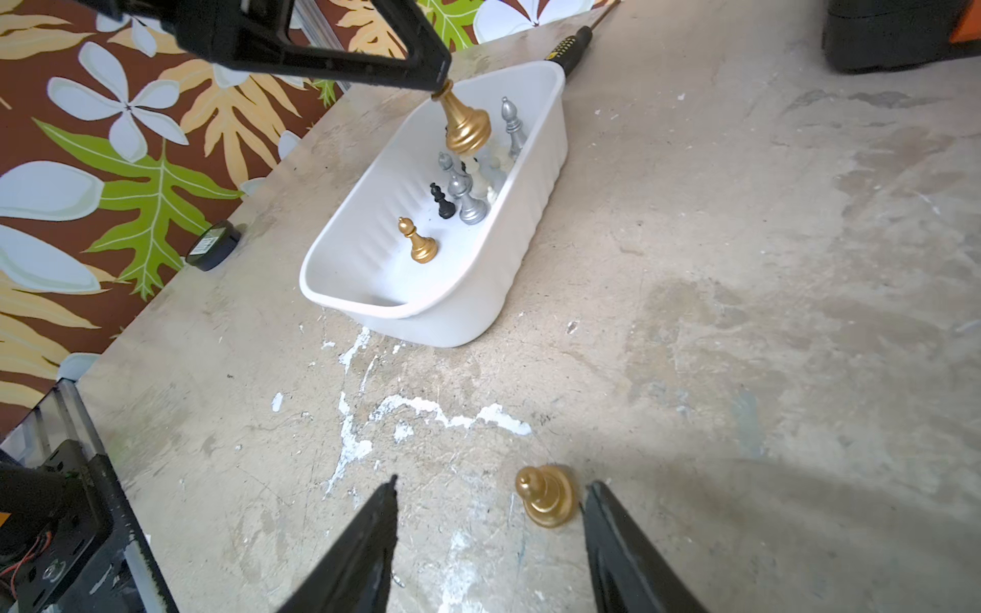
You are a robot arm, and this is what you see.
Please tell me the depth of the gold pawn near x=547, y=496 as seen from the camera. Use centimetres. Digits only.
15.9

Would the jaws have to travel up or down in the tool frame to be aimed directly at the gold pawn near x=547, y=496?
down

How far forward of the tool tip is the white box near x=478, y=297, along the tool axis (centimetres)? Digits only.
13.3

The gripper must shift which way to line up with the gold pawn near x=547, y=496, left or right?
right

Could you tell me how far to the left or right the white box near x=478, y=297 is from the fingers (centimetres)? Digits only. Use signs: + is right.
-0.8

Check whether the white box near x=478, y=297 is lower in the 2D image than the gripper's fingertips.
no

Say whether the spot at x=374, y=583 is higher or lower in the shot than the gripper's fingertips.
lower

